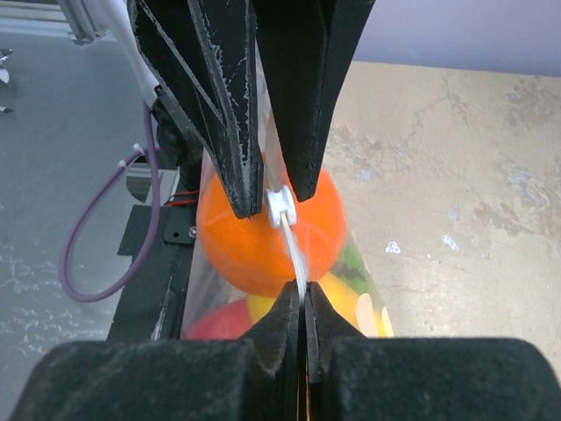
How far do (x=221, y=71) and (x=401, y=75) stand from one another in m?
0.559

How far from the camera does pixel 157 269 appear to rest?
422 mm

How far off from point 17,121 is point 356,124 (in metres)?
0.468

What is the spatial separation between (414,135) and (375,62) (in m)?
0.189

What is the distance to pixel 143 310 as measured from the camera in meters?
0.398

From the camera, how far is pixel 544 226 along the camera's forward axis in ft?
1.463

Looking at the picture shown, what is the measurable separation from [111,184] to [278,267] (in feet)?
1.285

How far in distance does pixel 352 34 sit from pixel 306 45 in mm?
15

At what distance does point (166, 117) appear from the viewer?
36.2 centimetres

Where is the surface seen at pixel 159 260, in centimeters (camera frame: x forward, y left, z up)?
(42.8, 13.2, -5.5)

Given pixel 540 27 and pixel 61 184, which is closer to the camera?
pixel 61 184

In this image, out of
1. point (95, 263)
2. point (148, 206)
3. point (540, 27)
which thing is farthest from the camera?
point (540, 27)

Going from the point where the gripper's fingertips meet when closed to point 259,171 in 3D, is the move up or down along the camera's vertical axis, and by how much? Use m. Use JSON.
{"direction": "up", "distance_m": 0.042}

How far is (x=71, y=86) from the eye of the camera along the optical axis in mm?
581

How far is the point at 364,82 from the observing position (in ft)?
1.933

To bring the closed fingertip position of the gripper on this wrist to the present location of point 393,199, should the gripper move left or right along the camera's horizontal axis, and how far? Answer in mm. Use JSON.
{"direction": "right", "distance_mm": 133}

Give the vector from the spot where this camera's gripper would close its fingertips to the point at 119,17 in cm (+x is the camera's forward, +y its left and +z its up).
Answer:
(19.4, 14.8, 19.6)

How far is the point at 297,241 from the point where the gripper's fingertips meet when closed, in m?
0.018

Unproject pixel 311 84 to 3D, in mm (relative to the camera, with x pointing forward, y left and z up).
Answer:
(123, -10, 41)

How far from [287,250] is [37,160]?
48.2 centimetres

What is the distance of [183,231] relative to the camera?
44.4cm

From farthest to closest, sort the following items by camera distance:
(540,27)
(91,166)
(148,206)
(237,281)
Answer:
(540,27) > (91,166) > (148,206) > (237,281)

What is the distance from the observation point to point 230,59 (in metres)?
0.108

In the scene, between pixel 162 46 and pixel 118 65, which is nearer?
pixel 162 46

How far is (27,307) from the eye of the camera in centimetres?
40.4

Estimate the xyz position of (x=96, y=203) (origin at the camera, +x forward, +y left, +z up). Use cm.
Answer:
(46.9, 21.8, 0.8)
